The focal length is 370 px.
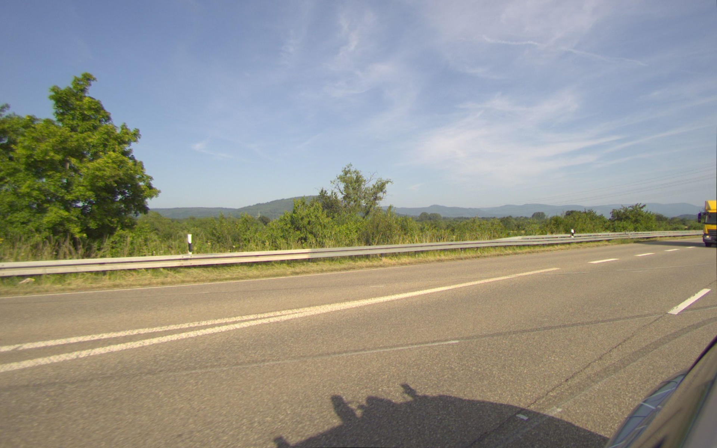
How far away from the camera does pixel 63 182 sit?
12161 millimetres

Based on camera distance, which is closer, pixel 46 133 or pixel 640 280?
pixel 640 280

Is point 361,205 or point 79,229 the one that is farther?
point 361,205

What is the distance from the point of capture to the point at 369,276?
1049cm

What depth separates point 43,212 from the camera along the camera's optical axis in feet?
41.7

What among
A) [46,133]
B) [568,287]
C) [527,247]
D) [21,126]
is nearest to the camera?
[568,287]

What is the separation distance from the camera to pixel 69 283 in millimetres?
9156

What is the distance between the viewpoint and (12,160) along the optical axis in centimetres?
1219

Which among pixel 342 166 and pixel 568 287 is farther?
pixel 342 166

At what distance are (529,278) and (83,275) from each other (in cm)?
1149

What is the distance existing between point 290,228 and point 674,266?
55.5 feet

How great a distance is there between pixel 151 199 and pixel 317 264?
8.32m

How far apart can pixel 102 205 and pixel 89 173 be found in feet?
6.33

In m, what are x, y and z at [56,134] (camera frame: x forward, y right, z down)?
(12.06, -9.66, -2.66)

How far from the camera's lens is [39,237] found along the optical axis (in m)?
11.9

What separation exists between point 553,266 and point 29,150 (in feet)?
56.9

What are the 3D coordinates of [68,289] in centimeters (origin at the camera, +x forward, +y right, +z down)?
(883, -678, 160)

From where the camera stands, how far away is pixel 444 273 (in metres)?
11.1

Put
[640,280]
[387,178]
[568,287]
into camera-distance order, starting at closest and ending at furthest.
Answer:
[568,287], [640,280], [387,178]

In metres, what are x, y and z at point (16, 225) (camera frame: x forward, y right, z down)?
(12.01, -10.90, 0.18)

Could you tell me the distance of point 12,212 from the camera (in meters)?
12.0

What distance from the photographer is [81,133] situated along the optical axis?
1414 cm

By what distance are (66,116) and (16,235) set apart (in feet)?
15.5
